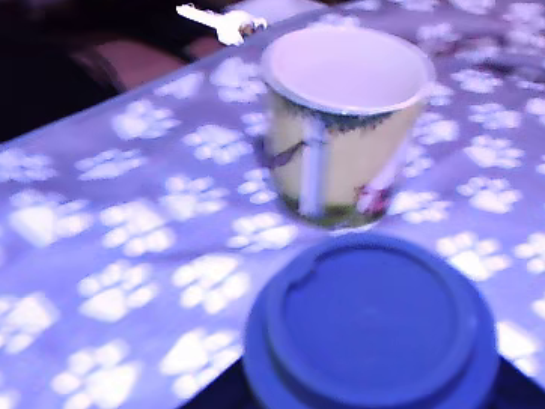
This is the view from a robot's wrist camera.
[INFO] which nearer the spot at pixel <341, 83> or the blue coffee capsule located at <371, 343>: the blue coffee capsule located at <371, 343>
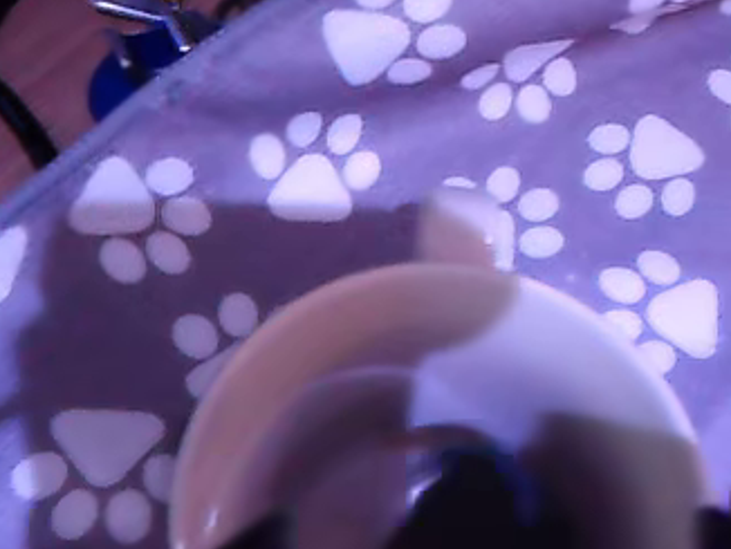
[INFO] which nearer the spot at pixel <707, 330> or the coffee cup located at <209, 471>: the coffee cup located at <209, 471>
